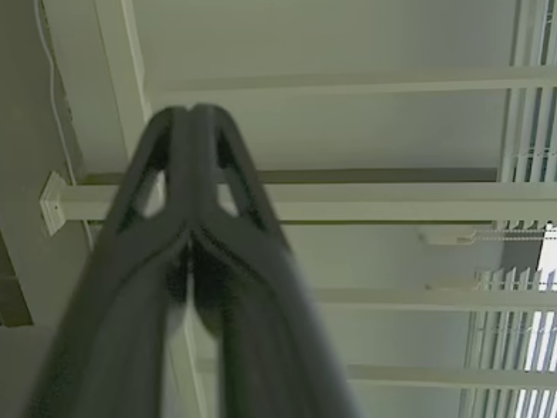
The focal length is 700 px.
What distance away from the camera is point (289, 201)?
3.375 feet

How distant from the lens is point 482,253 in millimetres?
1164

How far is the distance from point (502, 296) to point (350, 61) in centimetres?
46.3

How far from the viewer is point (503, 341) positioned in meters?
1.26

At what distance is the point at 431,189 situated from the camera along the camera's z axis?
1.04 metres

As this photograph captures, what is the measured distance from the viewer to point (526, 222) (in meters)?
1.12

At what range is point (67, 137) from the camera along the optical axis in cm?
116.4

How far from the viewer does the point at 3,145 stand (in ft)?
2.93

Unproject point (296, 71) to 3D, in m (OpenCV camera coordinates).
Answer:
(0.027, -0.195, 0.988)

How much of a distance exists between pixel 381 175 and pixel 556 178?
240mm

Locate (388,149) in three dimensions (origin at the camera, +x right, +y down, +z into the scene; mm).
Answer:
(164, -92, 1086)

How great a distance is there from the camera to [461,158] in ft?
3.56

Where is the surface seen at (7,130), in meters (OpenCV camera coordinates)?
(-0.366, -0.104, 0.902)

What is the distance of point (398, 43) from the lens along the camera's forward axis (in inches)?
37.82
